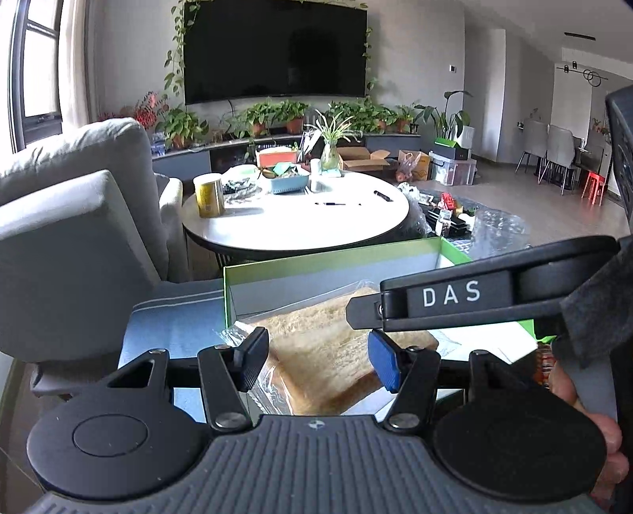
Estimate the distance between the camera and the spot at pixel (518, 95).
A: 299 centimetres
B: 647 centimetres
A
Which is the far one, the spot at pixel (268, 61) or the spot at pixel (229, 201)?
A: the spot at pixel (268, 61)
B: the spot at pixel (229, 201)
A
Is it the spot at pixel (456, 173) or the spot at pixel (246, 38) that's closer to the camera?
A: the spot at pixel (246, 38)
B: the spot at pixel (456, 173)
A
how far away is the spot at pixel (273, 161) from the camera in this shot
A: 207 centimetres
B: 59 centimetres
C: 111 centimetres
C
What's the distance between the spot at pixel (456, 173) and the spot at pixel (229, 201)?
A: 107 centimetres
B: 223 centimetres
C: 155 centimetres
B
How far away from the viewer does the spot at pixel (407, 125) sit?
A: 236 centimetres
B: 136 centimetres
A
